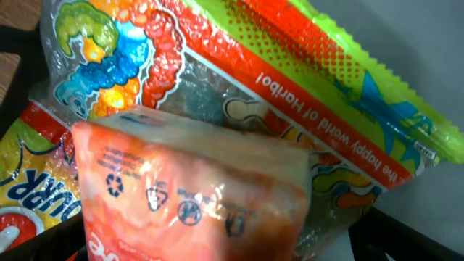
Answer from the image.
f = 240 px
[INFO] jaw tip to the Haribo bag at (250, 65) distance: 60 millimetres
